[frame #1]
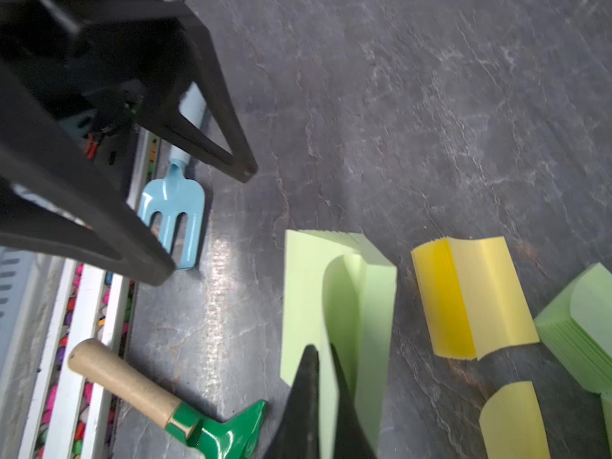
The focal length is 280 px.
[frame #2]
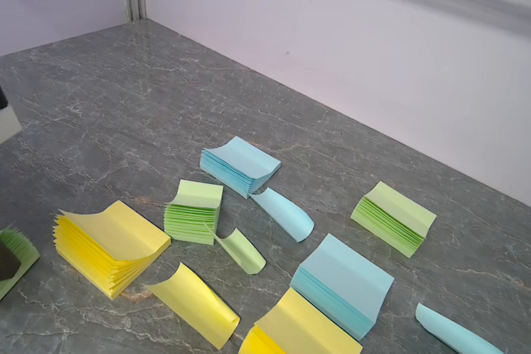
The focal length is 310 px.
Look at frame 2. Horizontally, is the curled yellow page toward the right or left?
Left
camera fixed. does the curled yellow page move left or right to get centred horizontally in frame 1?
Left
